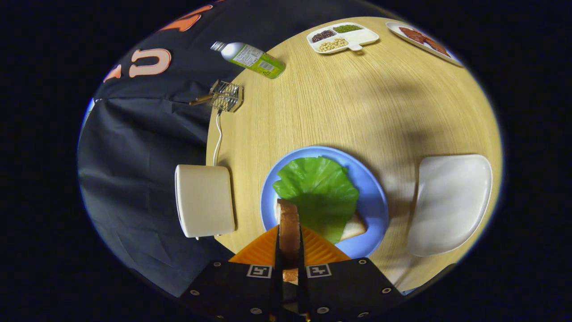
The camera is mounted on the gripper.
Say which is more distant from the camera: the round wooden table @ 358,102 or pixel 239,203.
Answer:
pixel 239,203
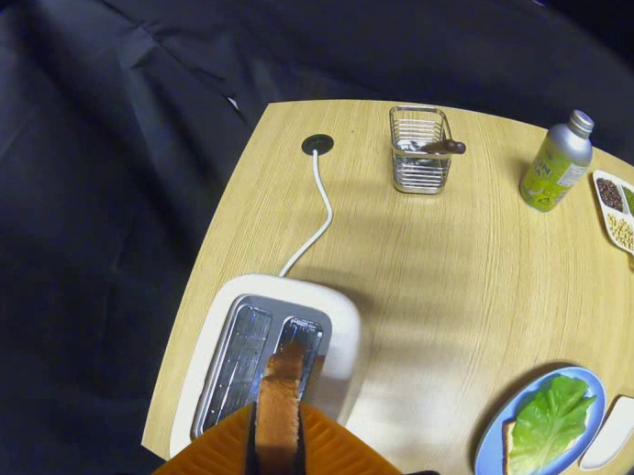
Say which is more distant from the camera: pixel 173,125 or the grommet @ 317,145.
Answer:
pixel 173,125
